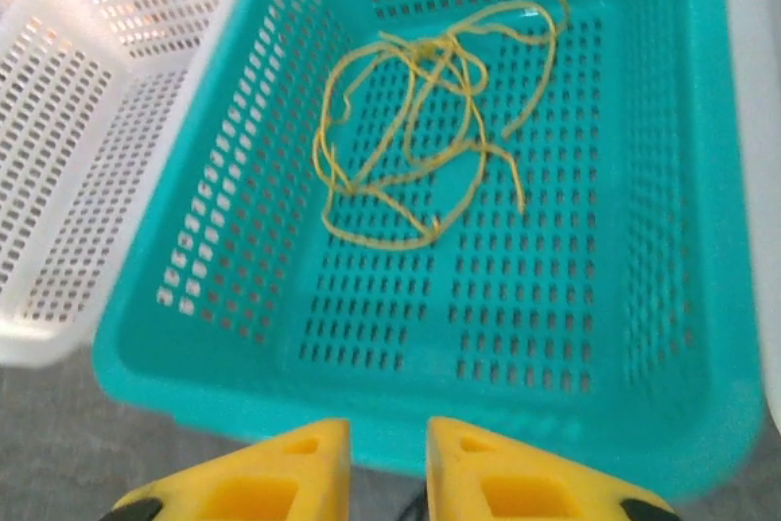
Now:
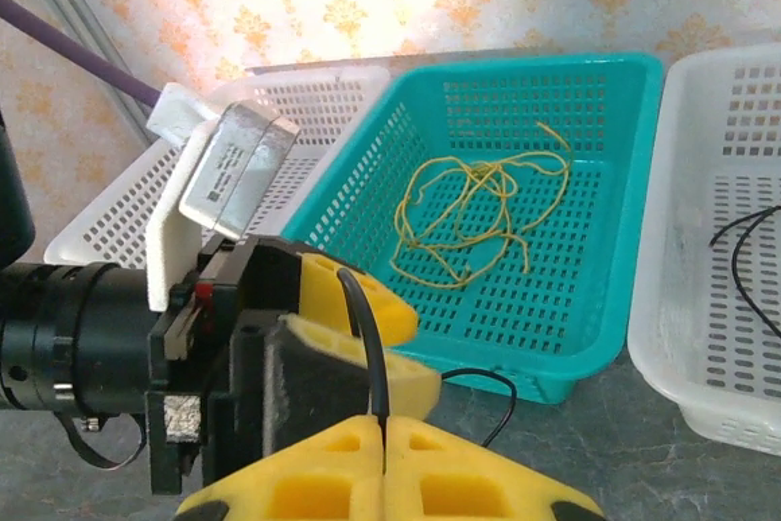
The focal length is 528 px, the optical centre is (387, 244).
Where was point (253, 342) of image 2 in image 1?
moved
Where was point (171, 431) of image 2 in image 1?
moved
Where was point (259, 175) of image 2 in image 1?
moved
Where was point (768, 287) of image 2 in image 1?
out of view
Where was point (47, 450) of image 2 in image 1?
out of view
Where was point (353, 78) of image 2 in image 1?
out of view
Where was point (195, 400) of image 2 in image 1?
moved
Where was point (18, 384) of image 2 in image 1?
moved
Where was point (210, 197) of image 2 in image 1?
moved
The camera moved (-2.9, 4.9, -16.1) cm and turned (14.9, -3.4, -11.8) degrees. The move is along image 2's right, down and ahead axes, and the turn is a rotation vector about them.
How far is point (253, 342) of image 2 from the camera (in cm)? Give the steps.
Same point in image 1: it moved, so can't triangulate
Depth by eye ≈ 16.3 cm
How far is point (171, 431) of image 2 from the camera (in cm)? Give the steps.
Same point in image 1: it moved, so can't triangulate
Depth by eye ≈ 16.6 cm
